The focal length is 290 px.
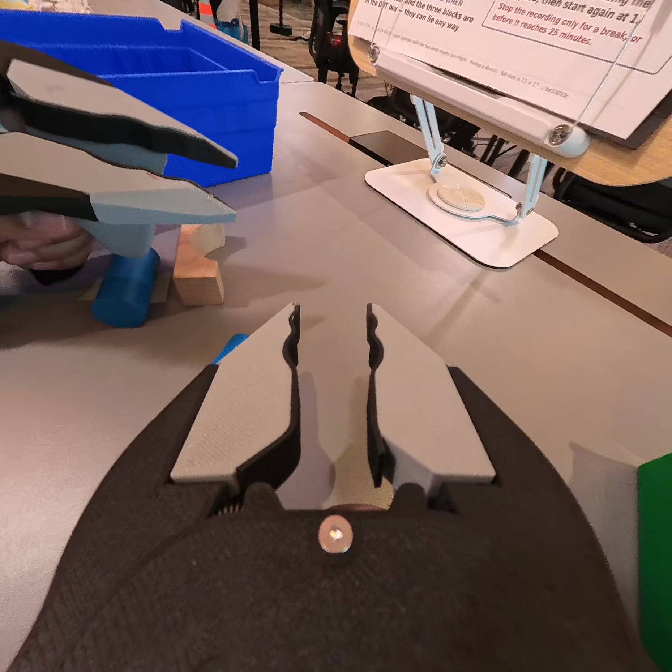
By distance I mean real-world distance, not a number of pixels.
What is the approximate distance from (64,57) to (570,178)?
5.604ft

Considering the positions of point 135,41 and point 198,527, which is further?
point 135,41

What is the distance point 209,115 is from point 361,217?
17.8cm

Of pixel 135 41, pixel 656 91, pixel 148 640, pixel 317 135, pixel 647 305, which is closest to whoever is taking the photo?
pixel 148 640

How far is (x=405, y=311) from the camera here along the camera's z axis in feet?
0.835

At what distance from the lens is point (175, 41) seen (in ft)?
1.217

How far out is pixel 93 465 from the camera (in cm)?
15.3

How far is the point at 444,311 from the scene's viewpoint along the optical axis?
0.261 m

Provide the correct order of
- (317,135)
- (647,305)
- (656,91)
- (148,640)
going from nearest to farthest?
1. (148,640)
2. (656,91)
3. (647,305)
4. (317,135)

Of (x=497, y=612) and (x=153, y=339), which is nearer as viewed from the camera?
(x=497, y=612)

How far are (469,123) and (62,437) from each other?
2.395 meters

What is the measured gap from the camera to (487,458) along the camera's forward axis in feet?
0.219

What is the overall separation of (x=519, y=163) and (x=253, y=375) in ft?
8.835

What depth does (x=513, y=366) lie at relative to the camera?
233mm

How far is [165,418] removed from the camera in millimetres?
75

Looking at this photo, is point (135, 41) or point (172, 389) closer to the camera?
point (172, 389)

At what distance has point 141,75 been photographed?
0.732ft

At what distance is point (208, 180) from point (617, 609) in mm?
398

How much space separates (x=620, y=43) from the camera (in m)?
0.180

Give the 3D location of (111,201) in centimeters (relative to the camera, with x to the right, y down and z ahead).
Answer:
(-10.1, -6.1, 13.0)

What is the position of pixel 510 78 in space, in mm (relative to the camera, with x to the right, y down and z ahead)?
(132, -193, 218)

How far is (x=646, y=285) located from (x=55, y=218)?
0.533m

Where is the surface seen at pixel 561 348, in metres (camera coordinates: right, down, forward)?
(0.195, 0.011, 0.253)
